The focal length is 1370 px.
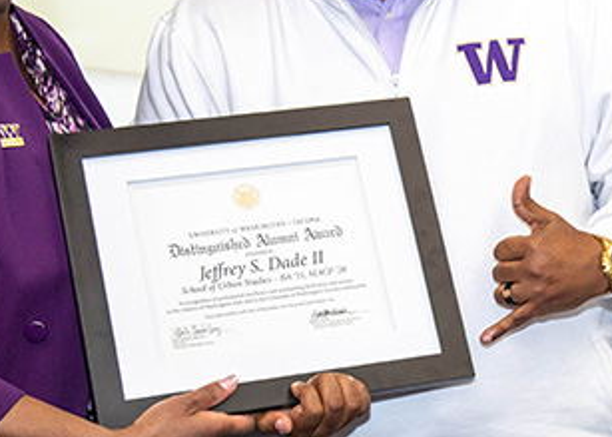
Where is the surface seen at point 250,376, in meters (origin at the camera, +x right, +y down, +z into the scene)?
(-0.07, 0.21, 1.89)

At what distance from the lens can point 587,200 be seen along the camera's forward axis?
2124mm

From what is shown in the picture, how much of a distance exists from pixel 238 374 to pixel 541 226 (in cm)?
47

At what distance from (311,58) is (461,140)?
0.27 m

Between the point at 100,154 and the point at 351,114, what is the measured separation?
355mm

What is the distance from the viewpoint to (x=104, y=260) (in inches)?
74.6

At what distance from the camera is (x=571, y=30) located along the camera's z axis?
214 centimetres

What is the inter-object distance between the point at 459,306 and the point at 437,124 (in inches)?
11.2

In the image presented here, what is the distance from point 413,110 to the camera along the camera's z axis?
6.79 feet

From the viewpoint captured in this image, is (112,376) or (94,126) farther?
(94,126)

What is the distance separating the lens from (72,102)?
216cm

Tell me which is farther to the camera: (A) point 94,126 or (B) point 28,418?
(A) point 94,126

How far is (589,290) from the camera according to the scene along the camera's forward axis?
1.92m

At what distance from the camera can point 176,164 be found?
6.36 ft

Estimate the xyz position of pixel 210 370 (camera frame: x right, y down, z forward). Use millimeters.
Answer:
(-127, 202, 1889)

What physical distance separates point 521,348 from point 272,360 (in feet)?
1.33

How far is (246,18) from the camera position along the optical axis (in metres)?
2.18

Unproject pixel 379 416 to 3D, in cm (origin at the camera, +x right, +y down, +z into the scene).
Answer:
(11, 29, 207)

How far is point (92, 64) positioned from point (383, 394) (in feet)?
4.72

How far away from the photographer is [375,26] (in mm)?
2201
